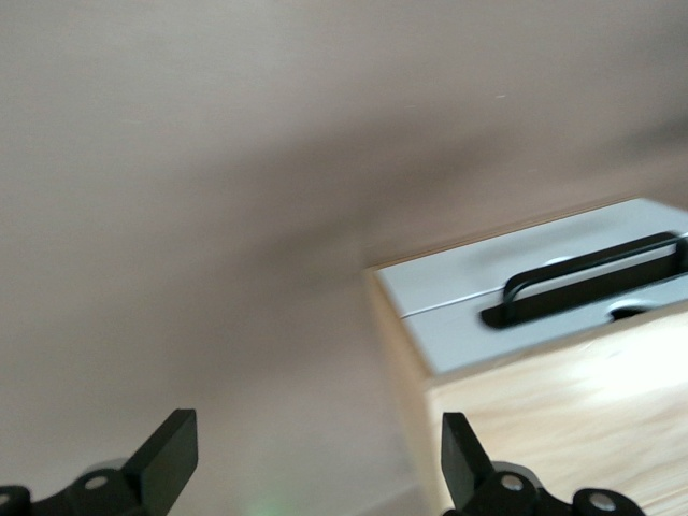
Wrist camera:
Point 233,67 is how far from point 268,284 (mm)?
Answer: 215 millimeters
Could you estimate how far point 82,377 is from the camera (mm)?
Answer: 452 millimeters
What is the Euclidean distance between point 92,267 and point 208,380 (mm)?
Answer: 176 millimeters
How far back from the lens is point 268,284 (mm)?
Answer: 454 millimeters
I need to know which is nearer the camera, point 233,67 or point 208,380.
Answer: Point 233,67
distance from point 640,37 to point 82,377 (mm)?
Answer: 690 millimeters
